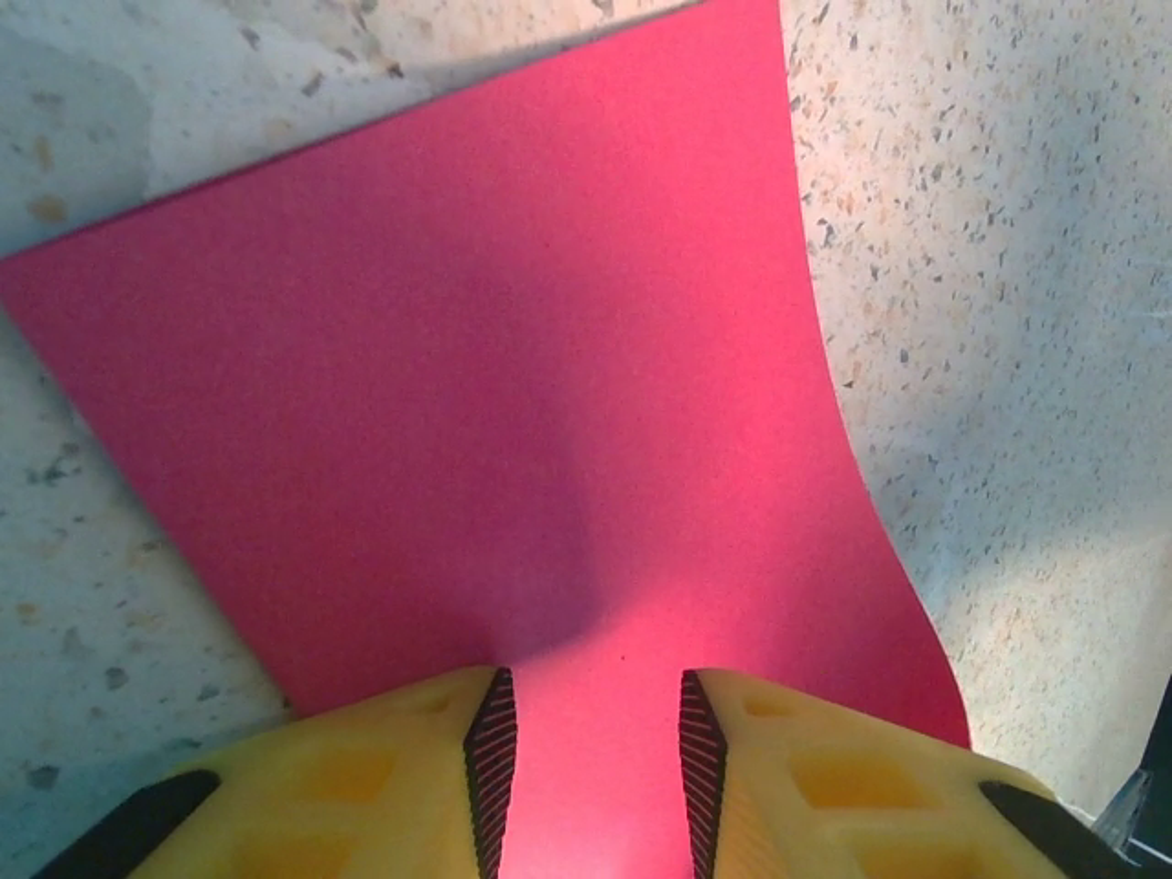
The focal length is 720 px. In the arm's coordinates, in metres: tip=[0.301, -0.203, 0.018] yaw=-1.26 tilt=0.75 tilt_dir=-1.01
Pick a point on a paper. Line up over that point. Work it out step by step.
Paper: at (462, 383)
Where the gripper would land: (555, 671)
Offset right in the image ≈ -0.012 m
Offset up in the image ≈ 0.044 m
Image right, in the arm's axes = (cos(yaw), sin(yaw)) = (cos(-1.26), sin(-1.26)) = (0.306, -0.952)
Image up, in the arm's axes = (-sin(yaw), cos(yaw)) = (0.952, 0.306)
Move = offset right × image right + offset up × image up = -0.012 × (0.306, -0.952) + 0.044 × (0.952, 0.306) = (0.038, 0.025) m
New position = tip + move = (0.301, -0.203) + (0.038, 0.025) = (0.339, -0.178) m
Length of the move = √(0.038² + 0.025²) = 0.045 m
Lined up before the move (within 0.02 m)? 0.045 ≥ 0.02, so no
